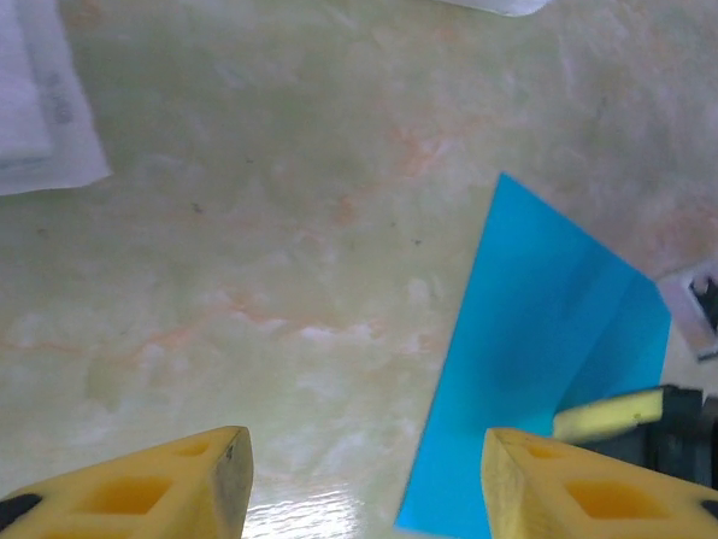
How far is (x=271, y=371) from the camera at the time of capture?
19.9 centimetres

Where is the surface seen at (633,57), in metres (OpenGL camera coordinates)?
(0.200, 0.155, -0.342)

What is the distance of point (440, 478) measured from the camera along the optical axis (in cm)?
23.9

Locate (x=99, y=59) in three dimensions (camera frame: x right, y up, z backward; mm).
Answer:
(-95, 77, -173)

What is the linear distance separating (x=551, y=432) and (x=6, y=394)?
0.887 feet

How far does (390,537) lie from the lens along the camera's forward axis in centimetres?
22.4

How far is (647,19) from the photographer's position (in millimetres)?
354

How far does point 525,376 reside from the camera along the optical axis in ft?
0.90

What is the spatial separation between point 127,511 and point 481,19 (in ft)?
0.94

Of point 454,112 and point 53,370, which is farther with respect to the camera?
point 454,112

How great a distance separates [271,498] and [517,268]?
17.8 centimetres

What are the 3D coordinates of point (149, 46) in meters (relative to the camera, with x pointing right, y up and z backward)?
(-0.080, 0.086, -0.181)

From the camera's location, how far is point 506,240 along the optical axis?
27.0cm

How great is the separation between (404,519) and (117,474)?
19.0cm

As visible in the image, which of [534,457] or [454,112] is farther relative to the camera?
[454,112]

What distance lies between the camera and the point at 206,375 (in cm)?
18.6

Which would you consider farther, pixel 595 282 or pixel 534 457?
pixel 595 282

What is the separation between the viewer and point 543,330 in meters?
0.28

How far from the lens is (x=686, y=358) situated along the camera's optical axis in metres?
0.36

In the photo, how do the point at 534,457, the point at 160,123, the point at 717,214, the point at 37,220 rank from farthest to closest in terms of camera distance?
the point at 717,214 → the point at 160,123 → the point at 37,220 → the point at 534,457

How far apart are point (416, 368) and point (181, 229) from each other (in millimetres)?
128

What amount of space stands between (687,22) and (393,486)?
0.42 meters

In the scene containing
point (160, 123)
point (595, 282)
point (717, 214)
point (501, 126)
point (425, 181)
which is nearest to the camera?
point (160, 123)
